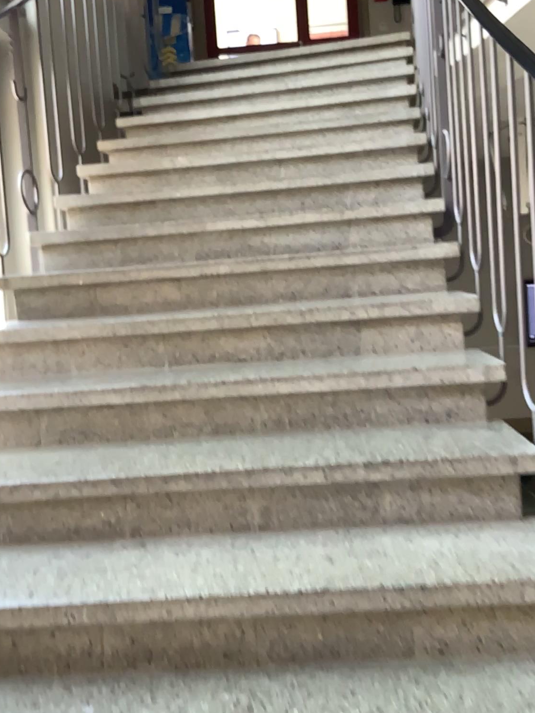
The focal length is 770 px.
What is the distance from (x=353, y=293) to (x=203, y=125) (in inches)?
68.9

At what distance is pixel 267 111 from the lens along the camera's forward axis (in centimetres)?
393

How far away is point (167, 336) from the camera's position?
2.42 m

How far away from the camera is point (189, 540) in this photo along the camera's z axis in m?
1.79

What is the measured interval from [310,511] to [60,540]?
60cm

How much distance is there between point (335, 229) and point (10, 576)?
68.4 inches

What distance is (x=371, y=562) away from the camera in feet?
5.32

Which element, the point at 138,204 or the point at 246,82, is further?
the point at 246,82

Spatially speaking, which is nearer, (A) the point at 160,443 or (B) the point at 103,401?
(A) the point at 160,443

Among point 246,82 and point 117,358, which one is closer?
point 117,358

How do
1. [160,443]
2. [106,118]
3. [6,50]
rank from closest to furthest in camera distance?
[160,443] < [6,50] < [106,118]

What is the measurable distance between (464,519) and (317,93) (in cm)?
295

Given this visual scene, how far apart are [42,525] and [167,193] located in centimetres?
178

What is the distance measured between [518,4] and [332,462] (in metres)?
2.99

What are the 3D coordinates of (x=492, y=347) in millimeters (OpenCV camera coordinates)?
(663, -27, 2283)

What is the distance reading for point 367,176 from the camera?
3.23 metres

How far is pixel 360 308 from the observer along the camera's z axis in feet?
8.12

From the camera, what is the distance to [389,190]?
3134mm

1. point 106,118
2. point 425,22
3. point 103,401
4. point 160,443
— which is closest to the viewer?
point 160,443

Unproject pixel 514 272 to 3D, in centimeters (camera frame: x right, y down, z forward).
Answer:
(60, -20, 187)

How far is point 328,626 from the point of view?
153cm

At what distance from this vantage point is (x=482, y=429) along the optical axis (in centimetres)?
194

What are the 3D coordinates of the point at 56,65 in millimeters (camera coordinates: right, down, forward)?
(-996, -1378, 3564)
